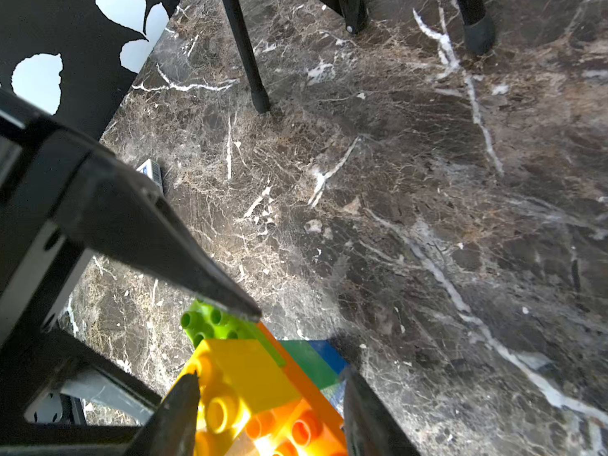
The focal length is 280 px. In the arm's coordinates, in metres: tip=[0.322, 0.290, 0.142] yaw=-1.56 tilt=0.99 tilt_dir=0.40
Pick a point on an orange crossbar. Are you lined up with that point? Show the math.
Orange crossbar: at (302, 437)
Where the gripper would land if it went straight down: (299, 382)
Error right in the picture: about 0.000 m
Error up in the picture: about -0.018 m
Picture right, in the arm's axes = (cos(yaw), sin(yaw)) = (cos(-1.56), sin(-1.56)) = (0.011, -1.000)
Picture up, in the arm's axes = (-sin(yaw), cos(yaw)) = (1.000, 0.011)
Move = error right * picture right + error up * picture up = 0.000 * (0.011, -1.000) + (-0.018) * (1.000, 0.011) = (-0.018, 0.000) m
Target = tip + move = (0.322, 0.290) + (-0.018, 0.000) = (0.304, 0.290) m
Length of the move = sqrt((-0.018)^2 + 0.000^2) = 0.018 m
Lined up (within 0.02 m)? 0.018 < 0.02, so yes
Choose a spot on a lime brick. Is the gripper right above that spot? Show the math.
Lime brick: at (211, 322)
Where the gripper would land if it went straight down: (299, 382)
Error right in the picture: about -0.050 m
Error up in the picture: about 0.025 m
Picture right, in the arm's axes = (cos(yaw), sin(yaw)) = (cos(-1.56), sin(-1.56)) = (0.011, -1.000)
Picture up, in the arm's axes = (-sin(yaw), cos(yaw)) = (1.000, 0.011)
Move = error right * picture right + error up * picture up = -0.050 * (0.011, -1.000) + 0.025 * (1.000, 0.011) = (0.024, 0.050) m
Target = tip + move = (0.322, 0.290) + (0.024, 0.050) = (0.346, 0.340) m
Length of the move = sqrt(0.024^2 + 0.050^2) = 0.055 m
Lined up (within 0.02 m)? 0.055 >= 0.02, so no
